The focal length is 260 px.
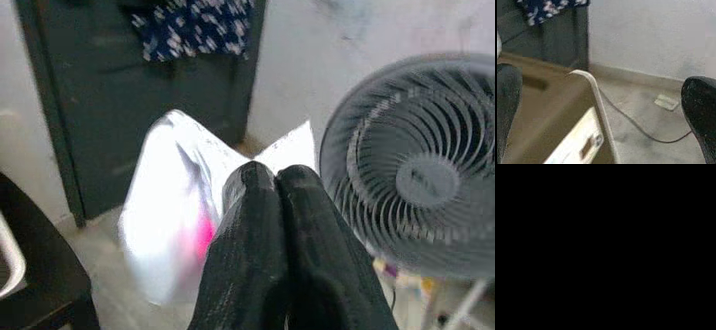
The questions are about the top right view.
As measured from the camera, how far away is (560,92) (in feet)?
0.908

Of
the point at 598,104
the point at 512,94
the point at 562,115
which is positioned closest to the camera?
the point at 512,94

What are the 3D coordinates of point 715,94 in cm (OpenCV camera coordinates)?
(3.4, 0.4, 8.4)

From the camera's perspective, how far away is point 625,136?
1148mm

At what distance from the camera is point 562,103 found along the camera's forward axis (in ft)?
0.867

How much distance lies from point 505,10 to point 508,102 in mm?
794

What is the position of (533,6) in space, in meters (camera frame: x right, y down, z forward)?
(-0.249, -0.257, 0.846)

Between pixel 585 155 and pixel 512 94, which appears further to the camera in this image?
pixel 585 155

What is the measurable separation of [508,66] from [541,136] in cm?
15.1

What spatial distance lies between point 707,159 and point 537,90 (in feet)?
0.781

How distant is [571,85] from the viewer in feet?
0.940

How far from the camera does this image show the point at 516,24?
0.851 metres

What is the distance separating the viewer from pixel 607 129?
1.092ft

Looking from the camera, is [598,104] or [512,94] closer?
[512,94]

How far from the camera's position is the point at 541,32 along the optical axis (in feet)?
3.291

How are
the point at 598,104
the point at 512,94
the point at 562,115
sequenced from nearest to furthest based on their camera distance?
the point at 512,94 < the point at 562,115 < the point at 598,104

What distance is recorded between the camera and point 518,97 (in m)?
0.102

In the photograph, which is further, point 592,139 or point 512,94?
point 592,139

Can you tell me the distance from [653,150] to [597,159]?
2.719 ft

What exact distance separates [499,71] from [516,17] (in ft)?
2.748

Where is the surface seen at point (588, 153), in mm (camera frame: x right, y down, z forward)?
(-21, 79, 293)

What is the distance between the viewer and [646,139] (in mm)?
1143

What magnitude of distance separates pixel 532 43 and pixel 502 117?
3.060 ft
